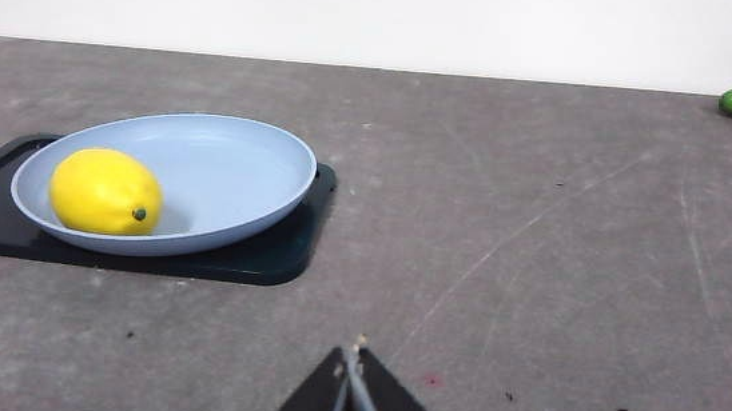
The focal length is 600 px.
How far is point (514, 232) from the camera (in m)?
0.422
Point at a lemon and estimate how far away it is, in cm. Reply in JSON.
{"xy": [103, 191], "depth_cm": 34.1}
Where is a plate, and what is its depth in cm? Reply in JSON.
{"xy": [230, 174], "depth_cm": 45.6}
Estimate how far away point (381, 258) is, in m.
0.390
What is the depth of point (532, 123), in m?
0.602
